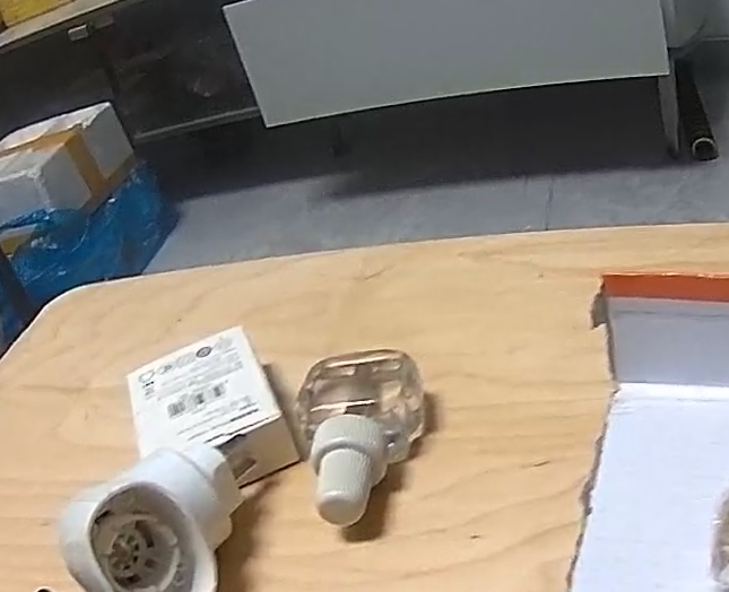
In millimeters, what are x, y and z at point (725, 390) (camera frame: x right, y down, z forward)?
(131, 31, 287)

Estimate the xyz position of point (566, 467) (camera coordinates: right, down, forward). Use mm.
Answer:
(71, 59, 284)

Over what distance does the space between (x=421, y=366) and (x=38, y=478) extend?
184 mm

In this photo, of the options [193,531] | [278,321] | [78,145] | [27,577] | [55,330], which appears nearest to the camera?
[193,531]

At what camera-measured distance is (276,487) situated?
0.32m

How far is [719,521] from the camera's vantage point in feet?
0.68

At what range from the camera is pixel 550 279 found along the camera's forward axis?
1.259 feet

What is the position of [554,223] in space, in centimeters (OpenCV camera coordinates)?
(26.6, -10.8, 117.8)

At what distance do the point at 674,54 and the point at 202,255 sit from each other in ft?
2.63

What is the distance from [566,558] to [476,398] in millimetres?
90

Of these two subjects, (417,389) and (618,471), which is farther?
(417,389)

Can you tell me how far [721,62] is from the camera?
1496 millimetres

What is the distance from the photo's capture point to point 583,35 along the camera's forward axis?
107.0 centimetres

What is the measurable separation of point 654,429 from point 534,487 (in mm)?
49

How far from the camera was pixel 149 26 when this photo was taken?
139.6 centimetres

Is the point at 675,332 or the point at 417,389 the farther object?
the point at 417,389

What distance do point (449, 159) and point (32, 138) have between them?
714 mm

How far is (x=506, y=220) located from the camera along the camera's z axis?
3.982 feet

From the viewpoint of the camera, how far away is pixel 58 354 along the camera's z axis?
0.46 m

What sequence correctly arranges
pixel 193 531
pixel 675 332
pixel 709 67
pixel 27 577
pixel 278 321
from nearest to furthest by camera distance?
1. pixel 193 531
2. pixel 675 332
3. pixel 27 577
4. pixel 278 321
5. pixel 709 67

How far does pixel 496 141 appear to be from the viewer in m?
1.44

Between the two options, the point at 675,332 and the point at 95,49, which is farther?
the point at 95,49

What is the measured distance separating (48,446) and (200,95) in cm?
117.2
